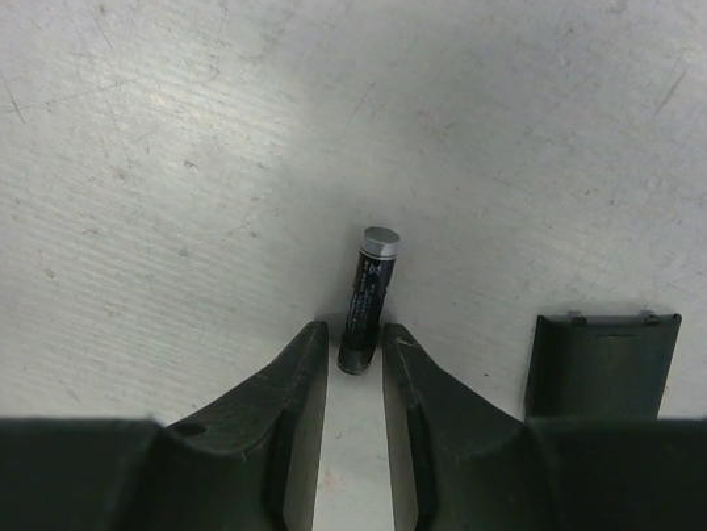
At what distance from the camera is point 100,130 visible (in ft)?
0.409

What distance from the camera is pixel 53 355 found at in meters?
0.158

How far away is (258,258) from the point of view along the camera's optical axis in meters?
0.139

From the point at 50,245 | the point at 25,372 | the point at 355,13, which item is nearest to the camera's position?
the point at 355,13

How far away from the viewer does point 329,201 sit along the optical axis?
13.1 centimetres

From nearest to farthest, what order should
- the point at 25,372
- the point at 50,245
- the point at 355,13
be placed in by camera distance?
1. the point at 355,13
2. the point at 50,245
3. the point at 25,372

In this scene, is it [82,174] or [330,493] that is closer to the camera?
[82,174]

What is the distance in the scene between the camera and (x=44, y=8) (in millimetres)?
113

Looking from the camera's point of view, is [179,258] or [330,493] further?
[330,493]

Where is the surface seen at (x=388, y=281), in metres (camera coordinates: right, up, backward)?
(0.009, -0.004, -0.136)

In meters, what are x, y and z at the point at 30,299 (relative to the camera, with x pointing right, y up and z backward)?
(-0.092, -0.010, -0.148)

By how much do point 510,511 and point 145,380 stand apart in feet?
0.482

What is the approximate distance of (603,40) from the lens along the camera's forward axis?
11.1 cm

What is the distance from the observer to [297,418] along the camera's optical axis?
8.0 centimetres

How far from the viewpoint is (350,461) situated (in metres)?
0.174

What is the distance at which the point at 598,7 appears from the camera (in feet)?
0.353

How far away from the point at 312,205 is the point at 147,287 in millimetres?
53

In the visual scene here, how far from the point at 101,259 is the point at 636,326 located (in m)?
0.147

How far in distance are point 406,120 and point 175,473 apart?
10.0cm

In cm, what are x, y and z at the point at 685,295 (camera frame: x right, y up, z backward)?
(9.1, -0.8, -13.9)

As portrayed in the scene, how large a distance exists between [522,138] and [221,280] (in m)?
0.086

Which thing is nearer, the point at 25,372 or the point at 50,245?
the point at 50,245

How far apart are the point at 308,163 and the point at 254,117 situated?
0.054 ft
